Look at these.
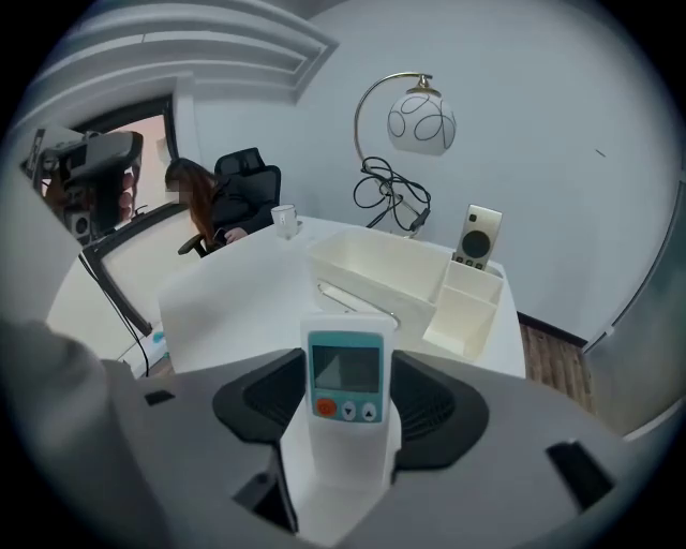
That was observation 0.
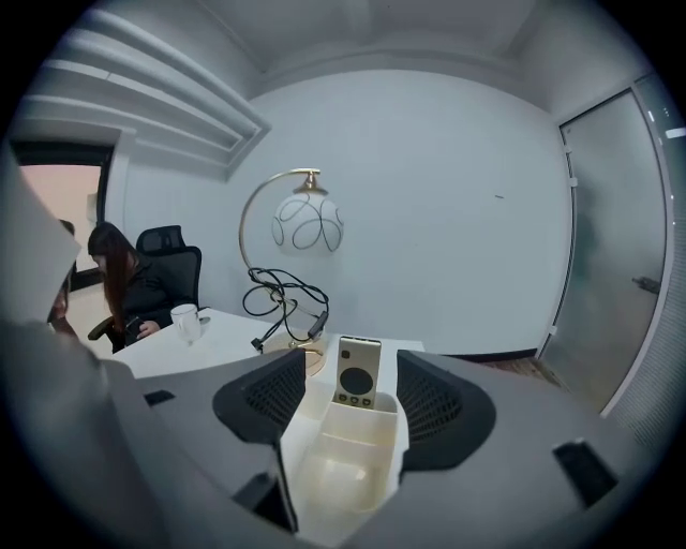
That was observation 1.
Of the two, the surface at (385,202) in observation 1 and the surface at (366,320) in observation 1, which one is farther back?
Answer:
The surface at (366,320) in observation 1.
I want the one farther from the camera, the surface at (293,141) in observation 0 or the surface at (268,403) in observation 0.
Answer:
The surface at (293,141) in observation 0.
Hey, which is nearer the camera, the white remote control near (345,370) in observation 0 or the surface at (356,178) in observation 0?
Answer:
The white remote control near (345,370) in observation 0.
